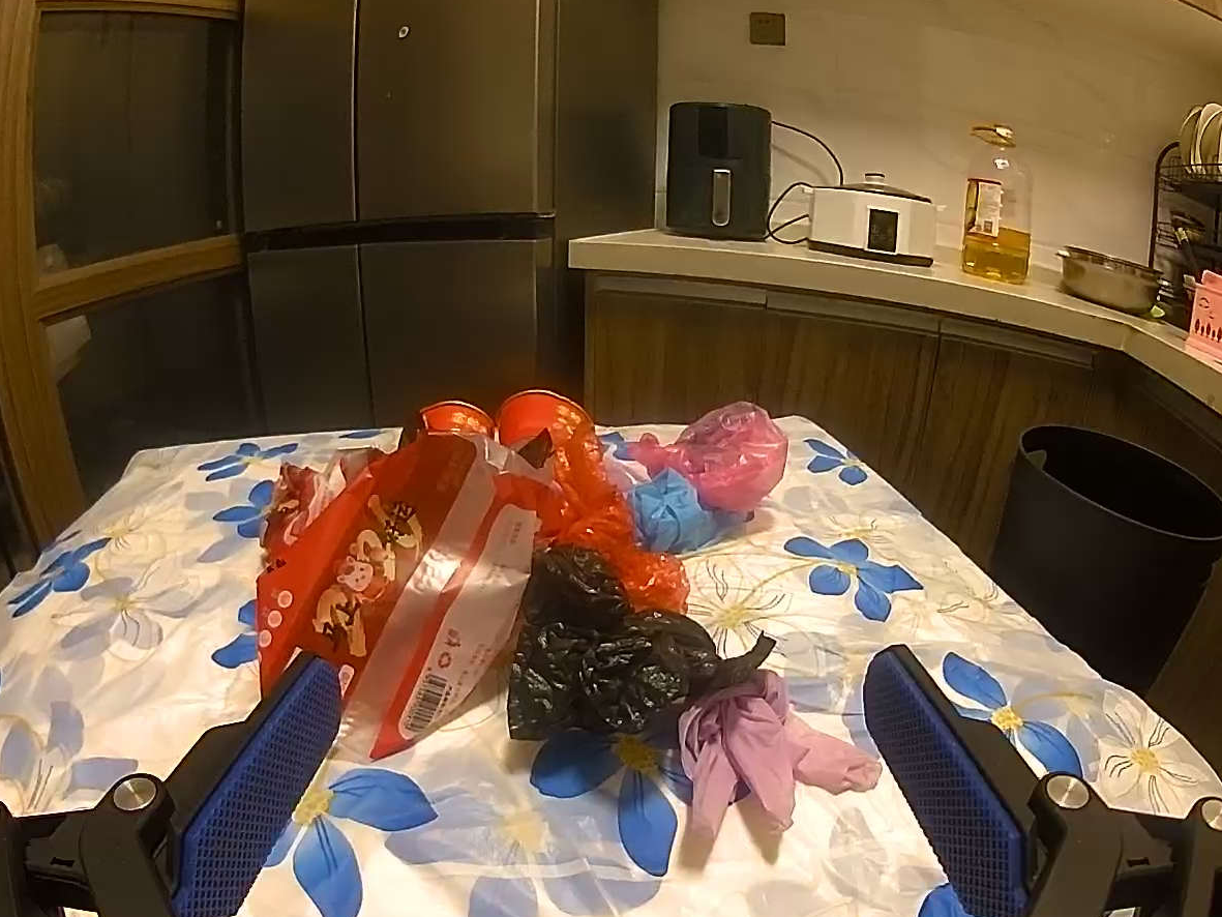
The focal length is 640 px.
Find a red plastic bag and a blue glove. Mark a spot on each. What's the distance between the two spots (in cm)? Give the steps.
Red plastic bag: at (593, 490), depth ≈ 36.3 cm
Blue glove: at (671, 510), depth ≈ 40.8 cm
Difference across the image ≈ 5.1 cm
Depth difference = 40.8 − 36.3 = 4.5 cm
Straight-line distance = √(difference across the image² + depth difference²) = √(5.1² + 4.5²) = 6.8 cm
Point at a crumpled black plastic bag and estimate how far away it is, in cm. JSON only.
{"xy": [603, 650], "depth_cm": 25.8}
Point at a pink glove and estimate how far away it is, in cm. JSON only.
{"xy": [748, 753], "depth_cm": 25.6}
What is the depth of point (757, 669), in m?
0.284
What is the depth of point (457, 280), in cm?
100.9
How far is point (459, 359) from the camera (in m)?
1.070
